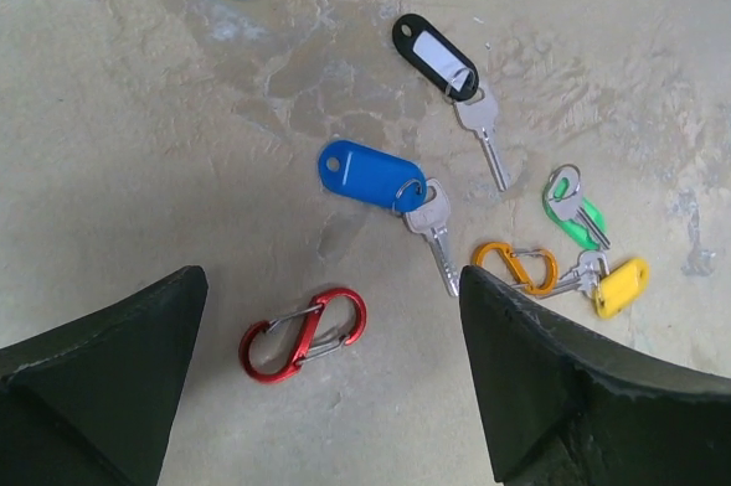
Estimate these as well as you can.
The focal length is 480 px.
If you scanned the image starting at its right edge, which would you reach last, the blue-tagged key at pixel (358, 172) or the yellow key at pixel (622, 285)? the blue-tagged key
Were the blue-tagged key at pixel (358, 172) swapped with the yellow key at pixel (622, 285), would the blue-tagged key at pixel (358, 172) move toward the left side of the frame? no
If the green-tagged key at pixel (576, 216) were pushed sideways until it fit snugly against the black white-labelled plastic tag at pixel (421, 44), which way would it travel in the photo, left or right? left
